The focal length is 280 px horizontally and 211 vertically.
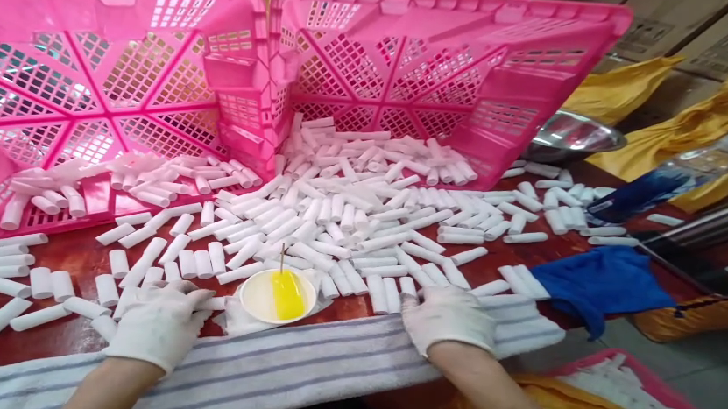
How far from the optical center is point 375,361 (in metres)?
0.305

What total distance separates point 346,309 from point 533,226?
1.537 feet

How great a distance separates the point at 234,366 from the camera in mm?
244

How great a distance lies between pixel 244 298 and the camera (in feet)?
1.019

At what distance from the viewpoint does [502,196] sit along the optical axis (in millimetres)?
704

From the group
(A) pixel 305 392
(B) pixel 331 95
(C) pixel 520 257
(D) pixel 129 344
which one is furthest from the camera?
(B) pixel 331 95

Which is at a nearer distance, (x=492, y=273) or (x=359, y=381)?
(x=359, y=381)

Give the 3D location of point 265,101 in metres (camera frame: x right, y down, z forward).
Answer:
(-0.152, -0.206, 0.435)

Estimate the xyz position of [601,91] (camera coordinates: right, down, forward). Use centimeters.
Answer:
(82.1, -52.2, 145.9)

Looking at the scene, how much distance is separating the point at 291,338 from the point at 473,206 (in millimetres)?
497

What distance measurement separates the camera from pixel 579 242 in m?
0.659

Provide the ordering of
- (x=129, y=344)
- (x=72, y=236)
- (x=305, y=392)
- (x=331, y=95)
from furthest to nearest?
(x=331, y=95), (x=72, y=236), (x=305, y=392), (x=129, y=344)

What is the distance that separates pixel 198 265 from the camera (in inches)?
13.31

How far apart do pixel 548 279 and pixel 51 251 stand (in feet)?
2.560

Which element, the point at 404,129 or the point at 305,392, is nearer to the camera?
the point at 305,392

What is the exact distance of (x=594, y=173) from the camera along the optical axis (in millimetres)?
948

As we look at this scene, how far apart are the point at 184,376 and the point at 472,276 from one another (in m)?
0.458

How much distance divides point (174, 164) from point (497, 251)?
640mm

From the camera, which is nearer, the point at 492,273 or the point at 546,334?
the point at 546,334

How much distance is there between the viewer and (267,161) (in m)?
0.498

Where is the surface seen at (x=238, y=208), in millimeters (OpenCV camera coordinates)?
(-211, 4, 440)

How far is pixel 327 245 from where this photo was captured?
0.425m

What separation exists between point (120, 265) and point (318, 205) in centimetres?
34.2
